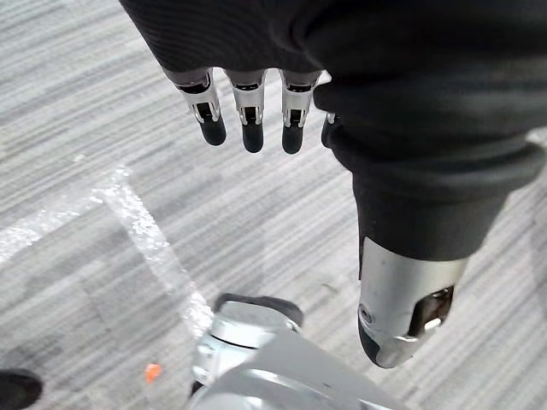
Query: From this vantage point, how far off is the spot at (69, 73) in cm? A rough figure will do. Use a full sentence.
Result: The camera depth at the spot at (69, 73) is 56 cm.
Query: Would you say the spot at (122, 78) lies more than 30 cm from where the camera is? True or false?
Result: true
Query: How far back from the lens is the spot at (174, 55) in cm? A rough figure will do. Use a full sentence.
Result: From the lens, the spot at (174, 55) is about 9 cm away.
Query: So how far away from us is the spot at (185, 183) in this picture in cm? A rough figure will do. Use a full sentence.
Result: As far as I can tell, the spot at (185, 183) is 55 cm from the camera.
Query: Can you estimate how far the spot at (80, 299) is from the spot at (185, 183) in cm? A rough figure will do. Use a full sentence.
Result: The estimated distance from the spot at (80, 299) to the spot at (185, 183) is 29 cm.
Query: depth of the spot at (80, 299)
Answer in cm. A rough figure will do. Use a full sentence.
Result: The camera sees the spot at (80, 299) at a depth of 48 cm.
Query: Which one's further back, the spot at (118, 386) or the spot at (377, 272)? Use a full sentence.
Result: Comparing the spot at (118, 386) with the spot at (377, 272), the object at greater depth is the spot at (118, 386).
